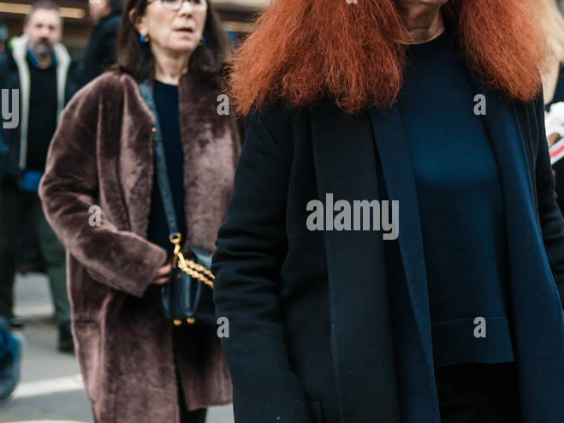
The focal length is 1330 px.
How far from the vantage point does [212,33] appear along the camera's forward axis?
4.47m

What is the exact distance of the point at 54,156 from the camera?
4256 mm

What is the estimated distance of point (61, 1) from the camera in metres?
15.8

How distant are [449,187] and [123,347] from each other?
191cm

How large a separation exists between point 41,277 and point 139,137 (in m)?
8.37

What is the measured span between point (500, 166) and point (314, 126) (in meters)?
0.36

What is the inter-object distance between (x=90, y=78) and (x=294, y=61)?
5.45 m

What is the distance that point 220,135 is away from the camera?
4285 mm

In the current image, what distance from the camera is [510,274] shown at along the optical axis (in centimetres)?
250

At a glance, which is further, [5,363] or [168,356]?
[5,363]

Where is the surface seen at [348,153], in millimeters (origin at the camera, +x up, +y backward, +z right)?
(107, -2475, 124)

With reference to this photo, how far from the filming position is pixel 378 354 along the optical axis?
94.1 inches

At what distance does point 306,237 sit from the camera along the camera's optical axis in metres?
2.53

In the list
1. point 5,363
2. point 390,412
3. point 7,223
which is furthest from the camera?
point 7,223

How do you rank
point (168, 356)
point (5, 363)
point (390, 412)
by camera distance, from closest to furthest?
1. point (390, 412)
2. point (168, 356)
3. point (5, 363)

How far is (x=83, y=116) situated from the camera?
425cm

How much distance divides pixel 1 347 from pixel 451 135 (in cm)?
518

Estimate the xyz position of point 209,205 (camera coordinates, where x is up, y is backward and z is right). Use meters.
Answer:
(0.02, -4.24, -0.23)

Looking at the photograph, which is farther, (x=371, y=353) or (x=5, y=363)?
(x=5, y=363)

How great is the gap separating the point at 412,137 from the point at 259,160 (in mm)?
296

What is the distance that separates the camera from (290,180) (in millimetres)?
2543

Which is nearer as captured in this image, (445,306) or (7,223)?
(445,306)

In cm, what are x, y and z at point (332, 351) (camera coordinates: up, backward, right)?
(-26, -243, 9)
